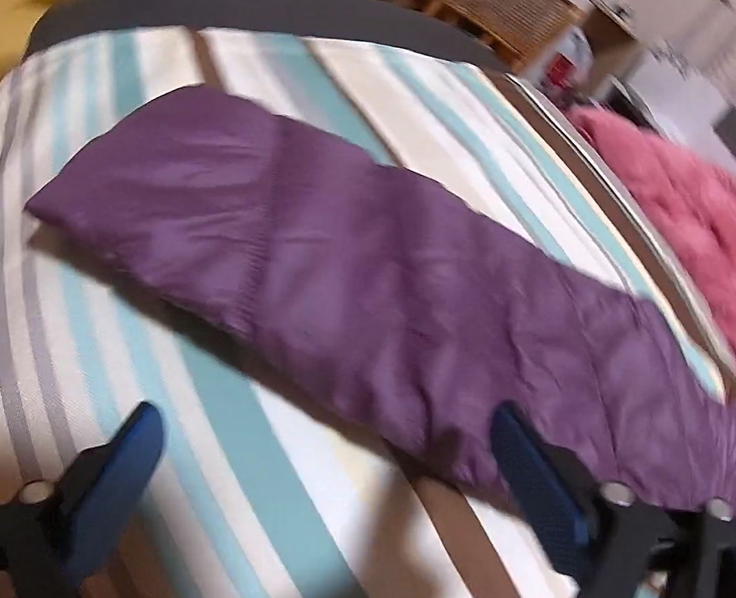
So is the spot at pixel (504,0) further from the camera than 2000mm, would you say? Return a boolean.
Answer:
false
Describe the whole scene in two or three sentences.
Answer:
A purple quilted piece of fabric, perhaps a folded garment, lies across a surface covered in striped cloth of white, teal, brown and beige. Two dark blue gripper fingers reach in from the bottom of the view. A fluffy pink item is at the right, with blurry household clutter in the background.
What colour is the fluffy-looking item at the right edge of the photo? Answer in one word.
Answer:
Pink
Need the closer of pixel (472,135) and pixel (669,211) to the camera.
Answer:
pixel (472,135)
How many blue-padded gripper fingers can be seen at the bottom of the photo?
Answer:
Two fingers
